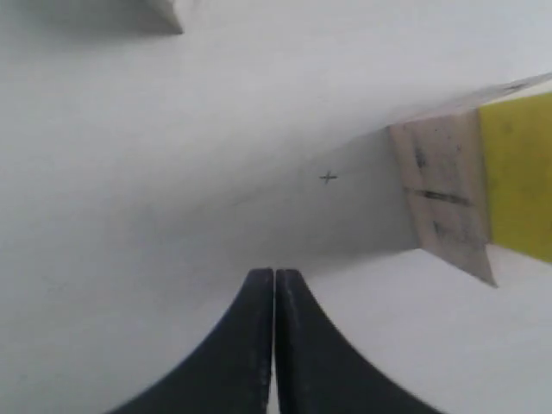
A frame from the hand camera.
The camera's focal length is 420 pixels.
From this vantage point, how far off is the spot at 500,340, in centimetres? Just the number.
27.8
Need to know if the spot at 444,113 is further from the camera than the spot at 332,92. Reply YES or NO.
NO.
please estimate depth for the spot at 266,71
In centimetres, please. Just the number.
24.8
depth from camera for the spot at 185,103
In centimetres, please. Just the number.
24.5
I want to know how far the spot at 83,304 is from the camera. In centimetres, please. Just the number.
24.9
